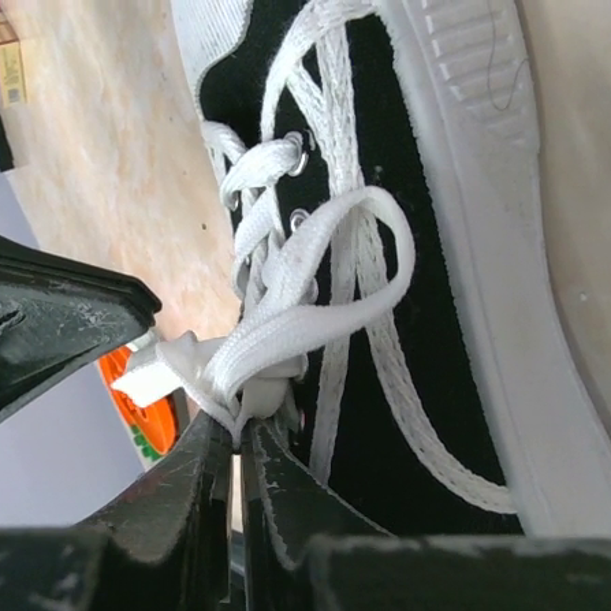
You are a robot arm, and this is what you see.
**Question:** Tell me: which way should the gripper move sideways to avoid the shoe at pixel (364, 99), left or right?
**Answer:** Left.

**Question:** Can you tell me if the sole at pixel (457, 37) is right or left of the shoe at pixel (364, 99) in this shot?
**Answer:** Right.

